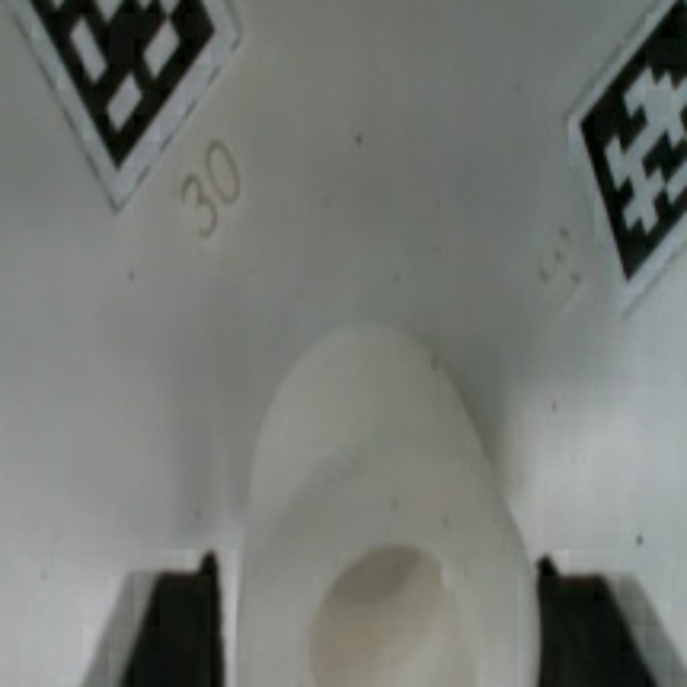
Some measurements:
Input: So how far away from us is the hub near x=375, y=468 in this picture?
A. 23.5 cm
B. 9.8 cm
C. 6.4 cm
D. 15.2 cm
Output: C
Input: From the camera, how far is point x=324, y=464?
A. 6.4 cm
B. 1.9 cm
C. 1.1 cm
D. 3.5 cm
Output: A
Input: Estimate how far from the lens point x=420, y=301 is.
A. 2.6 cm
B. 4.8 cm
C. 1.4 cm
D. 9.0 cm
Output: D
Input: the depth at point x=672, y=180?
A. 4.4 cm
B. 9.0 cm
Output: B
Input: depth from camera for point x=14, y=496
A. 8.8 cm
B. 3.6 cm
C. 5.6 cm
D. 2.3 cm
Output: A
